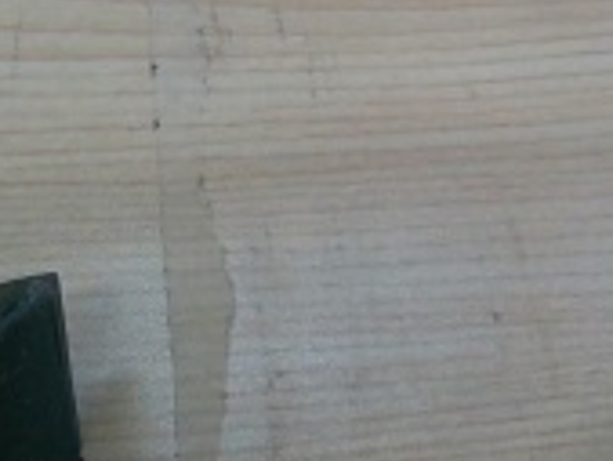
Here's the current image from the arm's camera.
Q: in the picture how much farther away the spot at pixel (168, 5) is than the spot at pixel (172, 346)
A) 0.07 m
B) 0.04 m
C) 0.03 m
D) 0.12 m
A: C
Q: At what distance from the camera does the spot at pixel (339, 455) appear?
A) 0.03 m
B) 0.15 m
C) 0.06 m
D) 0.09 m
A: D
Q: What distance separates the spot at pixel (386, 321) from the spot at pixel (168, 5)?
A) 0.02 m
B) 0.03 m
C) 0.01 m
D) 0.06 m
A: D
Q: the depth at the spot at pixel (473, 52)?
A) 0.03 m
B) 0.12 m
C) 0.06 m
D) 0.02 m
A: B
